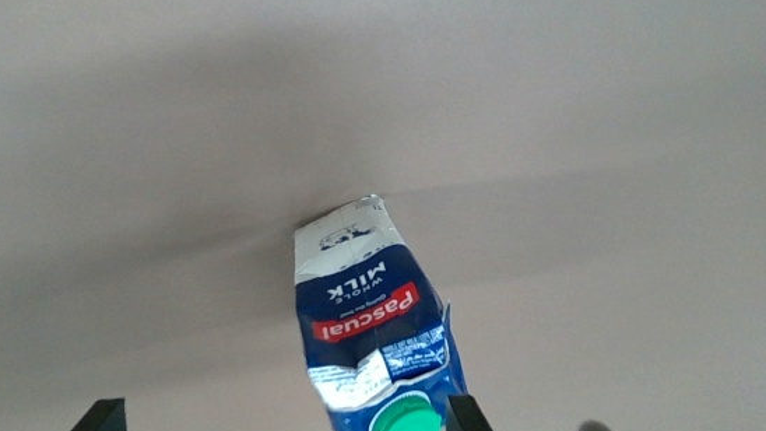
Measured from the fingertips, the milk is 111 mm away.
